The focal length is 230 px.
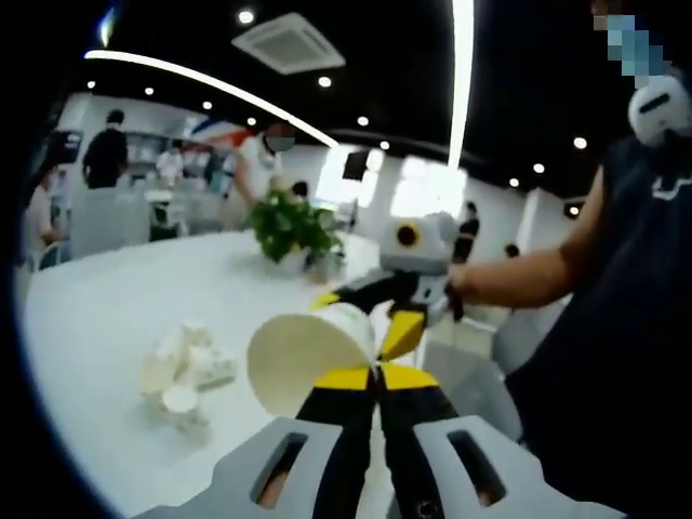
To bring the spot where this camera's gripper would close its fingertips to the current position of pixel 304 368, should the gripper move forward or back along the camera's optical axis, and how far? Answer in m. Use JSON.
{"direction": "back", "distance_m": 0.025}

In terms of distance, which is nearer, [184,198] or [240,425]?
[240,425]

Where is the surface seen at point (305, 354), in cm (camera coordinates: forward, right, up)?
(10.0, -3.0, -4.1)

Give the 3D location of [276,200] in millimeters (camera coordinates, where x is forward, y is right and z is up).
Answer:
(765, -338, 237)

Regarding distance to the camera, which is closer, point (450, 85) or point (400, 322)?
point (400, 322)

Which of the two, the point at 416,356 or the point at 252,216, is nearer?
the point at 416,356

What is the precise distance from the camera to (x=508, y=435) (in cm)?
19.3

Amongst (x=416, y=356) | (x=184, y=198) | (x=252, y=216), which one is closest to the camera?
(x=416, y=356)

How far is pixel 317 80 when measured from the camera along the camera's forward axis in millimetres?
2689

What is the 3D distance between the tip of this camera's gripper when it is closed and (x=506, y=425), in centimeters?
26.1

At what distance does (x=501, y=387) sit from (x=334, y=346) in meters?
0.326

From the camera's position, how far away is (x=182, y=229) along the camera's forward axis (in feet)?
5.121

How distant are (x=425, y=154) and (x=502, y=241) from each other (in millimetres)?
2729

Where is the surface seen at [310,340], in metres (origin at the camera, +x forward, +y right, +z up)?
(0.100, -0.027, -0.034)

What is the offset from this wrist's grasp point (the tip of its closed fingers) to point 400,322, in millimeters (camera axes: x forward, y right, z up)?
(36, 25, 10)

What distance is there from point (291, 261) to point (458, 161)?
515.1 centimetres

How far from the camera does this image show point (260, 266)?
0.853 meters

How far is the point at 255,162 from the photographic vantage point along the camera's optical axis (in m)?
1.316

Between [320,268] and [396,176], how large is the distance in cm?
495.8

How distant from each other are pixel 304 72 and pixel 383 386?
3918mm

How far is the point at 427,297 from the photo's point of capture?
0.209 m

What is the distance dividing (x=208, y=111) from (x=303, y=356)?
5.957m

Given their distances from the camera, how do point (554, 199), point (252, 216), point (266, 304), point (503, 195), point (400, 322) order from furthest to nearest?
point (503, 195) > point (554, 199) > point (252, 216) > point (266, 304) > point (400, 322)

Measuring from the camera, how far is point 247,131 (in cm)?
433.9

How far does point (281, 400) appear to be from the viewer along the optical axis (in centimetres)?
10.1

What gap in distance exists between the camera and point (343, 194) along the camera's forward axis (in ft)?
17.457

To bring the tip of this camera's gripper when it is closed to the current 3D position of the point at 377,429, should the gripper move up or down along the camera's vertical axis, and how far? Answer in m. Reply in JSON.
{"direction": "down", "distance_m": 0.226}
